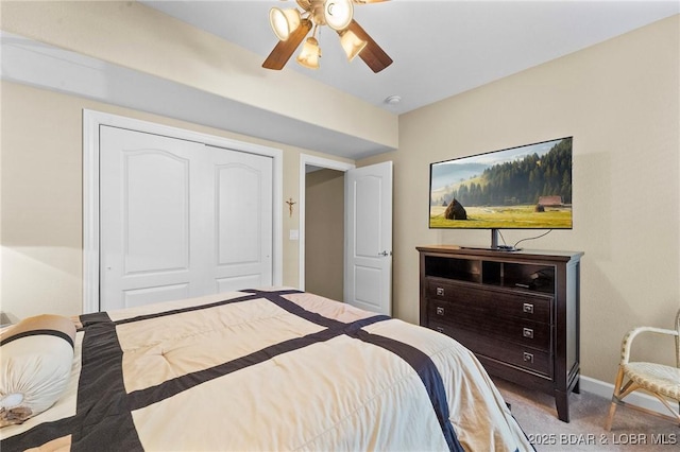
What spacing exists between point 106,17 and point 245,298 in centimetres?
187

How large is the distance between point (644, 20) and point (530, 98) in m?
0.74

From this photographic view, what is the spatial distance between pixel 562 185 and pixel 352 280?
2.47 metres

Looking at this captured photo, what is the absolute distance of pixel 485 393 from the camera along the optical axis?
1.15 metres

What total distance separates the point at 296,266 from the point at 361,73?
2173mm

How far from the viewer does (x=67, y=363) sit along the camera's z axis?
86 centimetres

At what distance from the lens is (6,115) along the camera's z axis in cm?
189

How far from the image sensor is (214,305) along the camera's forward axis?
1.66 metres

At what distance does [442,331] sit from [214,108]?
2685 millimetres

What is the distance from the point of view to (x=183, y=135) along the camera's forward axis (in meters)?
2.65

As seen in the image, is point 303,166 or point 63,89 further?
point 303,166

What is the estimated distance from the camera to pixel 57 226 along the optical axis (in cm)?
206

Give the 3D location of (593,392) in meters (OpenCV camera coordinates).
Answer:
(1.90, 1.25, 2.16)

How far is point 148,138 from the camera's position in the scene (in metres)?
2.48

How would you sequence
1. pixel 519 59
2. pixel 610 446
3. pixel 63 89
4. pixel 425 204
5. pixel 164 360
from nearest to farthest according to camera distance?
pixel 164 360
pixel 610 446
pixel 63 89
pixel 519 59
pixel 425 204

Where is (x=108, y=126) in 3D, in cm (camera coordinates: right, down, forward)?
(-183, -79, 228)

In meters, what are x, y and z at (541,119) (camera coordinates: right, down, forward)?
(1.71, -0.91, 2.45)

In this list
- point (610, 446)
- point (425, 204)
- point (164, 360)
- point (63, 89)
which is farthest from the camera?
point (425, 204)

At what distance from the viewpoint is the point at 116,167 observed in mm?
2322

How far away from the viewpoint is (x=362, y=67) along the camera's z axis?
2.49 m

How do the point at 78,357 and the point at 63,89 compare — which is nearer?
the point at 78,357

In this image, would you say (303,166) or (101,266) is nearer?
(101,266)

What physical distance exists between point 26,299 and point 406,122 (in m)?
3.71
